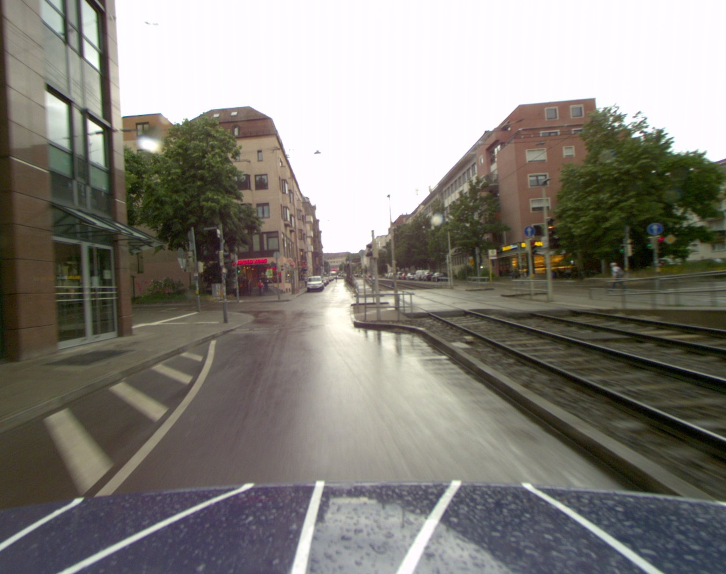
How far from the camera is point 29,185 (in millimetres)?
7307

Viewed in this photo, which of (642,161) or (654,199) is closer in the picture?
(642,161)

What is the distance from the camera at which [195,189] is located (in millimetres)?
30846

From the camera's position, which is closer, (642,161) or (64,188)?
(64,188)

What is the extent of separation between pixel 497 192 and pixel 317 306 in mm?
37428

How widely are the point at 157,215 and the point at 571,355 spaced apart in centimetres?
3100

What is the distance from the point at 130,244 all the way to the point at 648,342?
529 inches

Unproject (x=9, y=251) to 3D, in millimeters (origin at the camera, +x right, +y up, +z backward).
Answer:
(-6622, 661, -6826)

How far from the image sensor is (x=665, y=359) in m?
8.54

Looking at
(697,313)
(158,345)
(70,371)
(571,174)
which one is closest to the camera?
(70,371)

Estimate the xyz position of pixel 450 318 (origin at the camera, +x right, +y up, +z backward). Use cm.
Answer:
(337, -124, -1674)

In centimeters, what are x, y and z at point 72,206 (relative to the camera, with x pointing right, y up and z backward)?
(-690, 189, -879)

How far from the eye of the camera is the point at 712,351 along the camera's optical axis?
9.16 meters

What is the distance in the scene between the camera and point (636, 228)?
33583mm

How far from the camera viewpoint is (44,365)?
724 centimetres

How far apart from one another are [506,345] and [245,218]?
2900cm

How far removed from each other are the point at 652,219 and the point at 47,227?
38.4 metres

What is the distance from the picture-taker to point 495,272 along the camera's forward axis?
5625cm

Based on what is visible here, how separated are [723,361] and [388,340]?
7.01 m

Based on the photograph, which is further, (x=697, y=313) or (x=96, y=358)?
(x=697, y=313)

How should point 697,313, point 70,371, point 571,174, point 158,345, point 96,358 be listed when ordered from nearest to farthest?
point 70,371 → point 96,358 → point 158,345 → point 697,313 → point 571,174

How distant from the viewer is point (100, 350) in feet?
29.4

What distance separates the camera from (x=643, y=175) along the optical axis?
33.0 m
